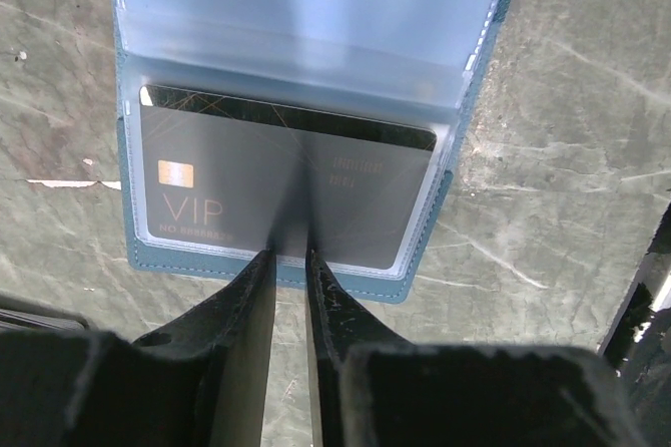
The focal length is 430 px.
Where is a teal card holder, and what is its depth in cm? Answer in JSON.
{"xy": [185, 260], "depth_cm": 15.5}
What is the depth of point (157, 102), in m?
0.122
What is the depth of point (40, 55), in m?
0.129
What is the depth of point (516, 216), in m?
0.147
